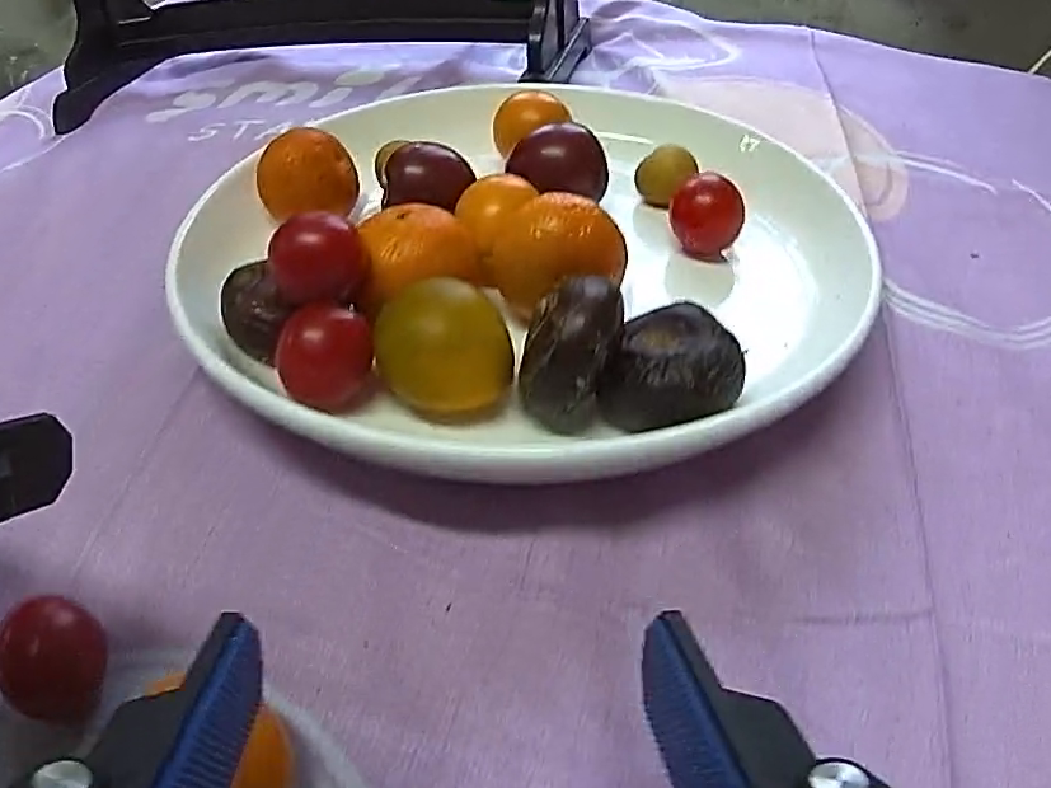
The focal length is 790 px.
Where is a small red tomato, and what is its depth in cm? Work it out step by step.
Pixel: (325, 346)
Endpoints: (276, 357), (371, 357)
Apparent size = 371 - 276 = 95 px
Real size ~ 2.8 cm
Depth = focal length * real size / apparent size = 790 * 2.8 / 95 = 23.3 cm
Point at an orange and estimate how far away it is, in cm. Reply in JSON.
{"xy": [305, 168], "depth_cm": 29.0}
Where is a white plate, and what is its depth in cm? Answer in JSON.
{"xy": [800, 282], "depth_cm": 26.2}
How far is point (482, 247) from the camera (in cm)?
26.5
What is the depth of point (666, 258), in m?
0.286
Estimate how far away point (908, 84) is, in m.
0.396
